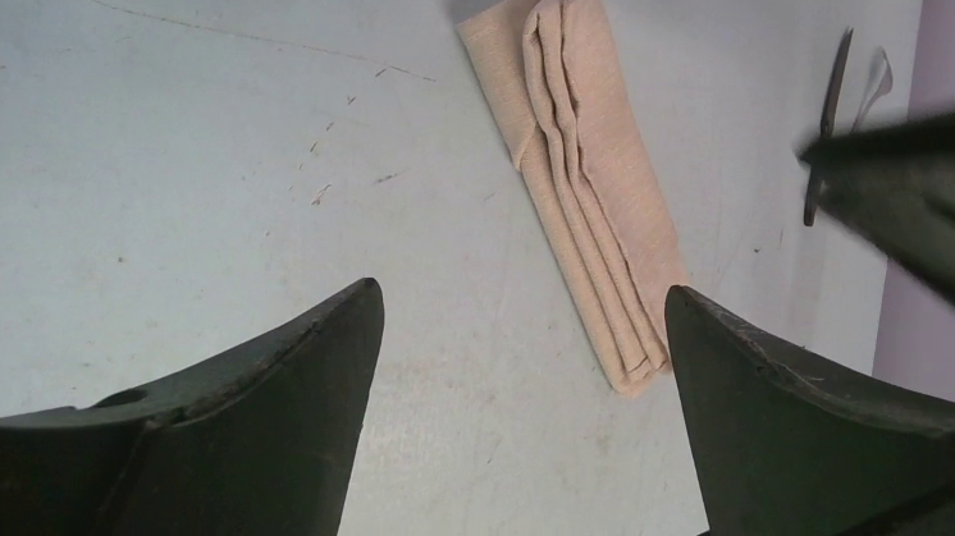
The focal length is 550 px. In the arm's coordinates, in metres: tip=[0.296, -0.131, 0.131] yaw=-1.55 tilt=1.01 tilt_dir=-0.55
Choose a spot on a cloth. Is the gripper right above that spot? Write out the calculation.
Cloth: pixel (537, 40)
Going straight down, the gripper lands at: (341, 253)
Offset right in the image ≈ 0.086 m
Offset up in the image ≈ 0.099 m
Image right, in the arm's axes = (cos(yaw), sin(yaw)) = (cos(-1.55), sin(-1.55)) = (0.021, -1.000)
Image up, in the arm's axes = (-sin(yaw), cos(yaw)) = (1.000, 0.021)
Move = offset right · image right + offset up · image up = 0.086 · (0.021, -1.000) + 0.099 · (1.000, 0.021) = (0.101, -0.084) m
Target = tip + move = (0.296, -0.131) + (0.101, -0.084) = (0.397, -0.215) m
Length of the move = √(0.101² + (-0.084)²) = 0.131 m
Lined up (within 0.02 m)? 0.131 ≥ 0.02, so no
